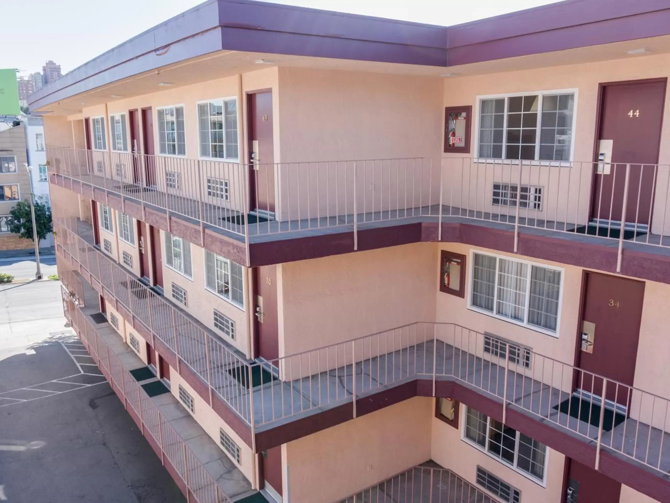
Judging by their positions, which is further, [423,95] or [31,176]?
[31,176]

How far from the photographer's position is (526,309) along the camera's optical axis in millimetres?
10717

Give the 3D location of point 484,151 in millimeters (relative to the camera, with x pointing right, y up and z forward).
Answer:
(3250, 2172, 11638)

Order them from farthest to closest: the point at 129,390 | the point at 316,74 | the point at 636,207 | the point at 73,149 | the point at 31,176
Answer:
the point at 31,176 > the point at 73,149 > the point at 129,390 > the point at 316,74 > the point at 636,207

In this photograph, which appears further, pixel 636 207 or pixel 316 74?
pixel 316 74

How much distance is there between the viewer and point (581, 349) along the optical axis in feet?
32.3

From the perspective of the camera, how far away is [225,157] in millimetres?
12410

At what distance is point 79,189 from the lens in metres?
19.0

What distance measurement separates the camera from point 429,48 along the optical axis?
10.1m

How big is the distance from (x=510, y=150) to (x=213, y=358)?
7.73 metres

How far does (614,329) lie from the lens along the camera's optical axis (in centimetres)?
931

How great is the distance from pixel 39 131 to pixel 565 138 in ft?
156

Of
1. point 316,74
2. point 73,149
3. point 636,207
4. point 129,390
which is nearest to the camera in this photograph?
point 636,207

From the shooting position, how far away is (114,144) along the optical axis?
19580 mm

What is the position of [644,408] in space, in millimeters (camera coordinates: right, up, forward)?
(5149, -2610, 8938)

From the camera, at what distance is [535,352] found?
10.3 metres

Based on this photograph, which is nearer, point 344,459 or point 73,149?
point 344,459

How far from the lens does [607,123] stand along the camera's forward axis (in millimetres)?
9375

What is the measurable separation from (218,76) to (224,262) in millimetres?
4154

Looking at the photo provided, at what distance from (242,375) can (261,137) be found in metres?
4.80

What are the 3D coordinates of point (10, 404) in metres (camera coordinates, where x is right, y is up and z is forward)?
(-11.67, -5.51, 19.28)

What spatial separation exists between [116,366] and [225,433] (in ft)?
19.8

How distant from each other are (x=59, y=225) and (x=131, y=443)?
36.1ft
